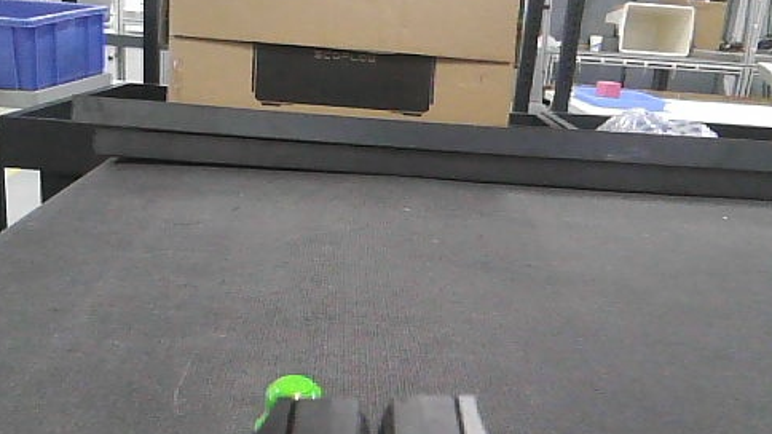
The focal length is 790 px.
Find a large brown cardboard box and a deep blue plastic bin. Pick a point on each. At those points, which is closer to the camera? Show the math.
Large brown cardboard box: at (287, 27), depth ≈ 100.2 cm
Deep blue plastic bin: at (18, 43), depth ≈ 151.6 cm
Depths: 100.2 < 151.6
Answer: large brown cardboard box
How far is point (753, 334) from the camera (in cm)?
61.0
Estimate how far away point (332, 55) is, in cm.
101.4
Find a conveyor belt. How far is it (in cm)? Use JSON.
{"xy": [673, 359], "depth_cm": 55.5}
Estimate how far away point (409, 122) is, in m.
1.008
